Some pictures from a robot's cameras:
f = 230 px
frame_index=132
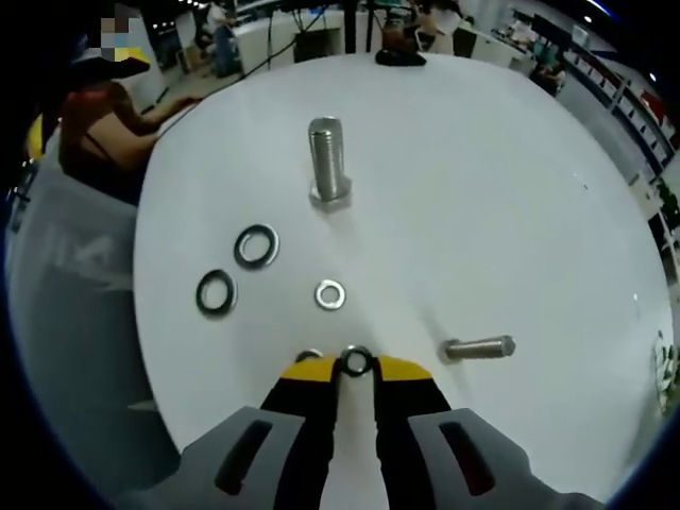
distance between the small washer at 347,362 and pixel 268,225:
11.1 cm
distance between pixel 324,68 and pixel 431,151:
28.2 cm
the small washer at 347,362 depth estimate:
12.3 cm
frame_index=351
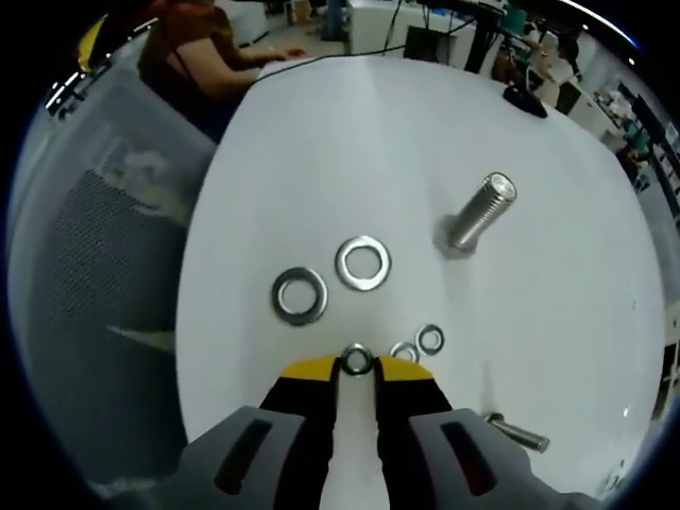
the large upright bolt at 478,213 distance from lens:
10.4 cm
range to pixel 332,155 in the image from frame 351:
17.8 cm
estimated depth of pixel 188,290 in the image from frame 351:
13.8 cm
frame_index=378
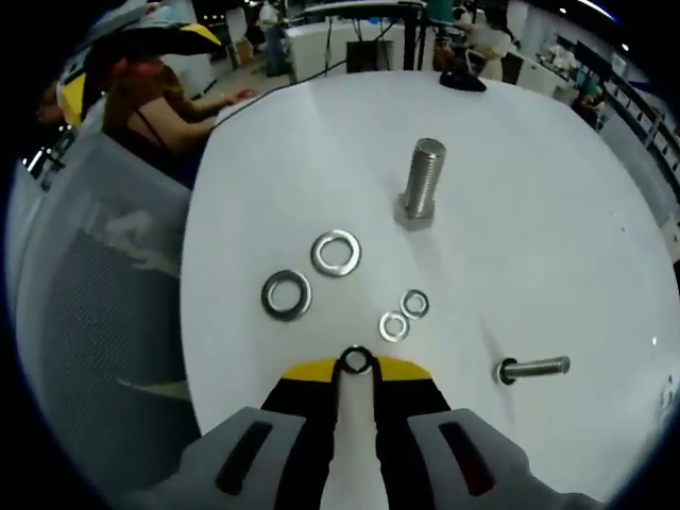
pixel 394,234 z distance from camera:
16.4 cm
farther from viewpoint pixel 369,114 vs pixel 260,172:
pixel 369,114
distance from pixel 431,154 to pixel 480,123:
23.7 cm
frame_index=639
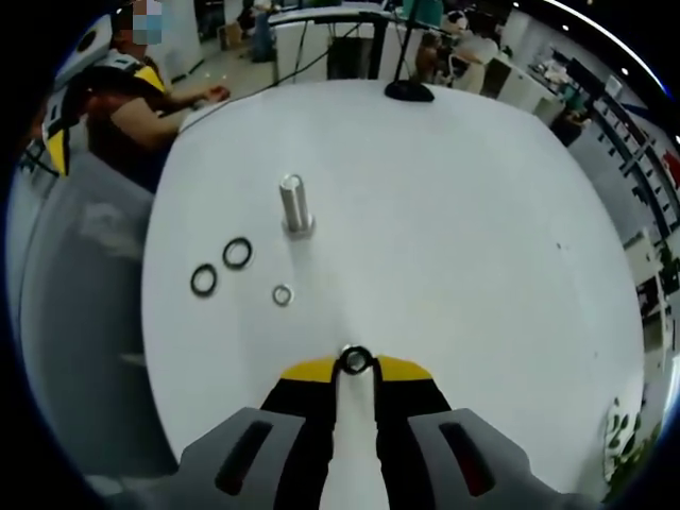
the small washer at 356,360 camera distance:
12.4 cm
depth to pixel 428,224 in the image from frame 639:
23.8 cm
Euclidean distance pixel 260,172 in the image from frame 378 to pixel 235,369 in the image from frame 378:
18.5 cm
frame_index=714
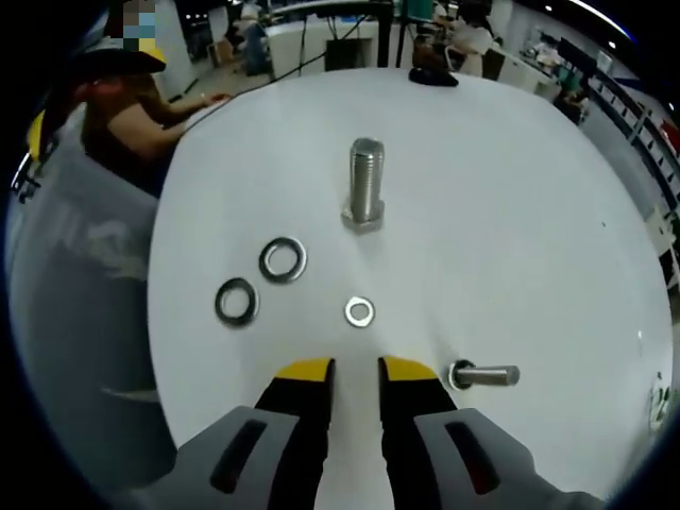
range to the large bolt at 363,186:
13.0 cm
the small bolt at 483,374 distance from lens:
8.6 cm
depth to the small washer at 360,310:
14.1 cm
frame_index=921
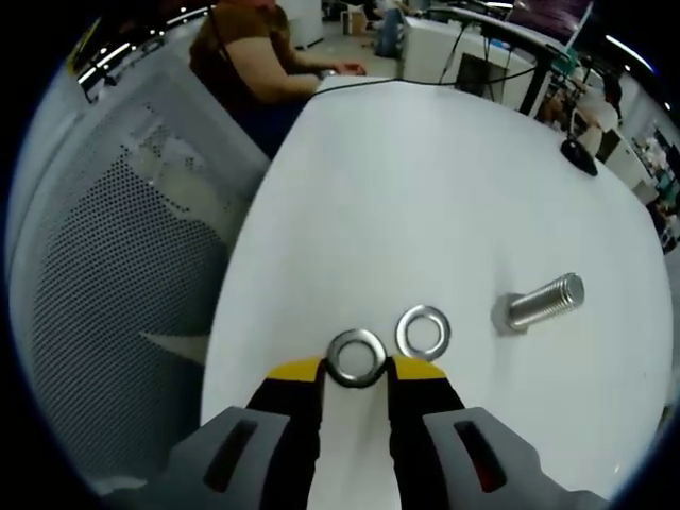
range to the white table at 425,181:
17.9 cm
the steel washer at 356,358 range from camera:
12.5 cm
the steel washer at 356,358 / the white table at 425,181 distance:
15.1 cm
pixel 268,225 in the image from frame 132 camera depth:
16.0 cm
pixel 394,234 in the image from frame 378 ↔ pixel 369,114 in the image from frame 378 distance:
18.9 cm
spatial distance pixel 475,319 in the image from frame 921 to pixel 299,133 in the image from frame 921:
24.2 cm
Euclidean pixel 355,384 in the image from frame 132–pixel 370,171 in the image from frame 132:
16.0 cm
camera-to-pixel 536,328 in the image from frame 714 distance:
12.7 cm
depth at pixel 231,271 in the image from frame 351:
14.3 cm
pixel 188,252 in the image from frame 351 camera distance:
14.8 cm
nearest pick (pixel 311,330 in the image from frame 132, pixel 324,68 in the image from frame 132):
pixel 311,330 in the image from frame 132
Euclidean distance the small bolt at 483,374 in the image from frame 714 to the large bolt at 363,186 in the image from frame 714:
12.4 cm
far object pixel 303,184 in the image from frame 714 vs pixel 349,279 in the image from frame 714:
pixel 303,184 in the image from frame 714
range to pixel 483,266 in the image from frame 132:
14.5 cm
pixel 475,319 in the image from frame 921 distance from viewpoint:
13.0 cm
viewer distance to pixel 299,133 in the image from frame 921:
21.6 cm
